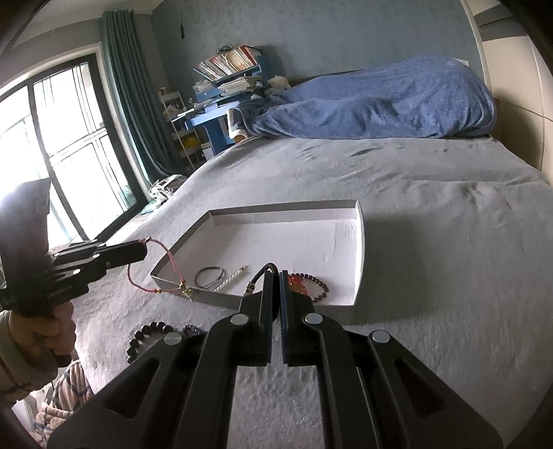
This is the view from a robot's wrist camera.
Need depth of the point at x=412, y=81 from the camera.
65.1 cm
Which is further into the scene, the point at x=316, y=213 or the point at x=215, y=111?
the point at x=215, y=111
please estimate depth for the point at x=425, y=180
37.4 cm
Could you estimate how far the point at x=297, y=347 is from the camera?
6.9 cm
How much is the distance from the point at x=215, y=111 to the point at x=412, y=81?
141.8 cm
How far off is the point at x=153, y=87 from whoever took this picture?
168.6 cm
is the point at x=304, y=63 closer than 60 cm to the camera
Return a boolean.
false
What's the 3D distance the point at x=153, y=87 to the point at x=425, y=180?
254.8 cm
